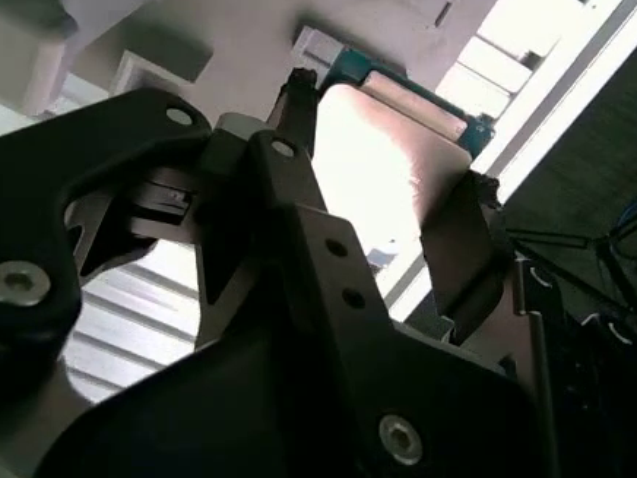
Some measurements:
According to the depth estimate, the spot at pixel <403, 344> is 8 cm from the camera.
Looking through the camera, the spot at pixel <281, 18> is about 28 cm away.
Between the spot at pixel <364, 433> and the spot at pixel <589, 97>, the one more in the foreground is the spot at pixel <364, 433>.
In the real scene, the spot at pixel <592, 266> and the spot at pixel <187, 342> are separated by 113 cm, point to point.
